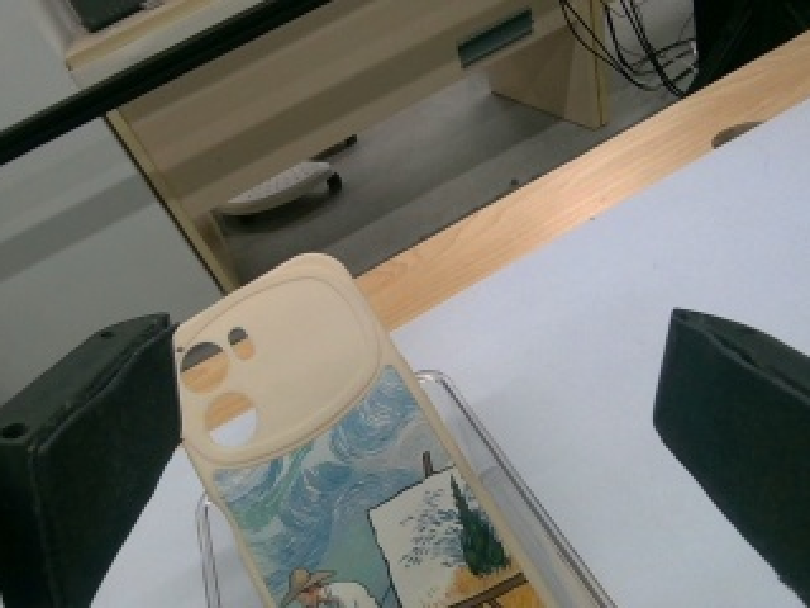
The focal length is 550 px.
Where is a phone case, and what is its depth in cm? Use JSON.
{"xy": [345, 490], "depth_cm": 18.2}
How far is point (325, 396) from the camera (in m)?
0.190
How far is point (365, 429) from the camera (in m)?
0.187
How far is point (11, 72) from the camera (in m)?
1.037
